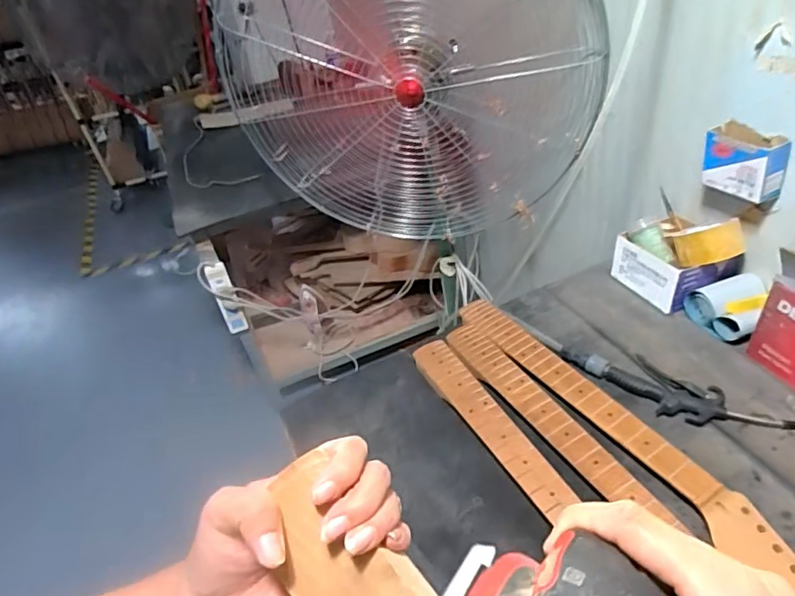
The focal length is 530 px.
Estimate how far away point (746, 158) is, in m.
0.800
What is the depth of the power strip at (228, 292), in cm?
157.1
